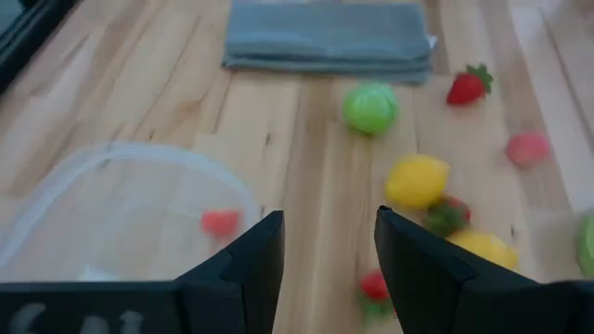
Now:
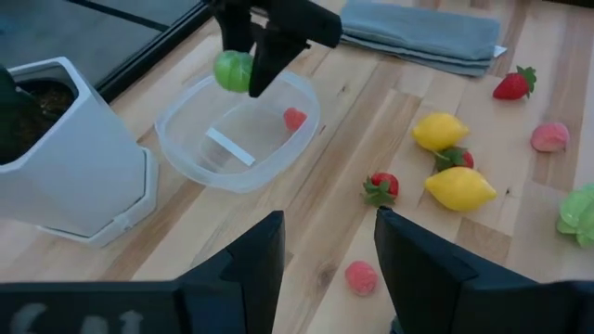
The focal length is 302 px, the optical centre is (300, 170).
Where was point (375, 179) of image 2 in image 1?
[369, 287]
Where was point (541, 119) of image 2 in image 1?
[505, 121]
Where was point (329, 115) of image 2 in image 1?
[263, 187]
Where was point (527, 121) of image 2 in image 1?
[493, 127]
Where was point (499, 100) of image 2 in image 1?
[454, 107]
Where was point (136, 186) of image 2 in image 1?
out of view
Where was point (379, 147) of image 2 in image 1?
[346, 218]
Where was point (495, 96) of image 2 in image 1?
[448, 103]
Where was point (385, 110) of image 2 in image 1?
[334, 158]
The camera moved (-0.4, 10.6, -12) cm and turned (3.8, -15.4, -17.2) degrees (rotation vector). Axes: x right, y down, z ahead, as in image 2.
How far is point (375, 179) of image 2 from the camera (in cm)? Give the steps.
In image 1: (369, 287)
Lens distortion: small
Corrected for the turn = (369, 287) rotated by (-3.8, 15.4, 17.2) degrees = (417, 353)
Parallax in y = 353 - 179 = 174 px
Pixels from centre = 353 - 170 = 183 px
Depth = (focal length × move down - pixels from centre × move ahead) / parallax = (302 × 10.6 - 183 × (-12)) / 174 = (3201.2 - (-2196)) / 174 = 5397.2 / 174 = 31.0 cm
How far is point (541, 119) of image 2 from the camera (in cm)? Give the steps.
In image 1: (505, 121)
Lens distortion: small
Corrected for the turn = (505, 121) rotated by (-3.8, 15.4, 17.2) degrees = (657, 225)
Parallax in x = 657 - 541 = 116 px
Pixels from centre = 657 - 300 = 357 px
Depth = (focal length × move right - pixels from centre × move ahead) / parallax = (302 × (-0.4) - 357 × (-12)) / 116 = (-120.8 - (-4284)) / 116 = 4163.2 / 116 = 35.9 cm
